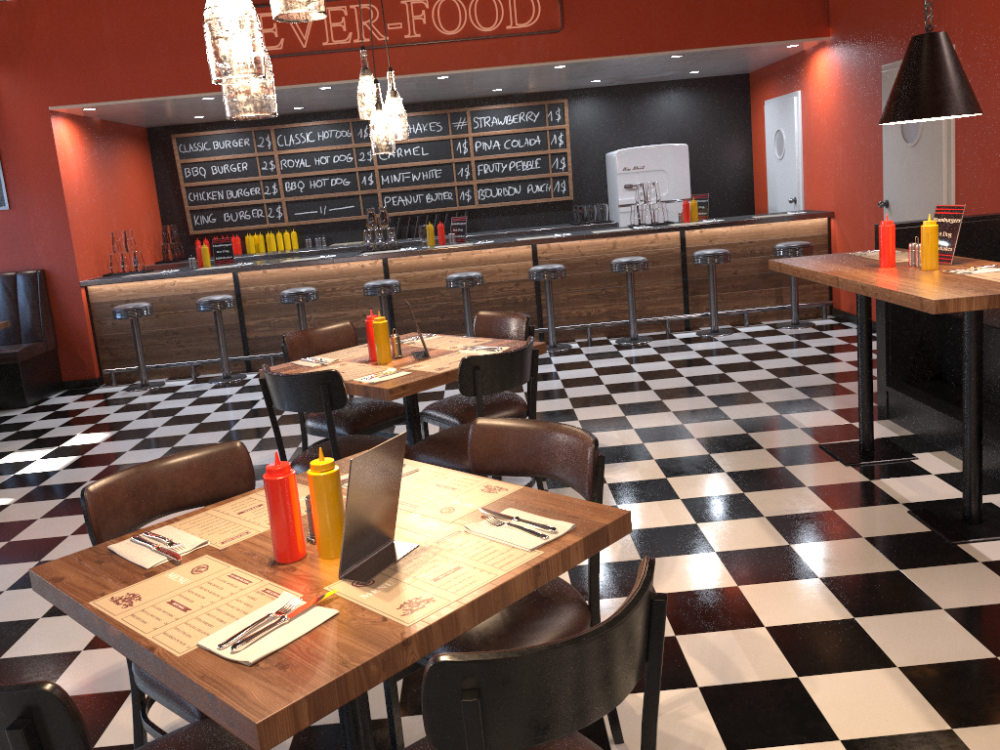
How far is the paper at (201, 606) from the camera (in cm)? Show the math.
Edge pixels: (92, 602), (287, 590)
True size ≈ 38.6 cm
Apparent size = √((287 − 92)² + (602 − 590)²) = 195 px
Focal length ≈ 870 px
Distance = focal length × true size ÷ apparent size = 870 × 38.6 ÷ 195 = 172.2 cm
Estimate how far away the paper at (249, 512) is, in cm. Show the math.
Edge pixels: (188, 532), (307, 486)
True size ≈ 31.8 cm
Apparent size = √((307 − 188)² + (532 − 486)²) = 128 px
Distance = focal length × true size ÷ apparent size = 870 × 31.8 ÷ 128 = 216.1 cm
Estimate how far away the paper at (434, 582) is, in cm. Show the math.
Edge pixels: (330, 588), (538, 552)
True size ≈ 42.3 cm
Apparent size = √((538 − 330)² + (588 − 552)²) = 211 px
Distance = focal length × true size ÷ apparent size = 870 × 42.3 ÷ 211 = 174.4 cm
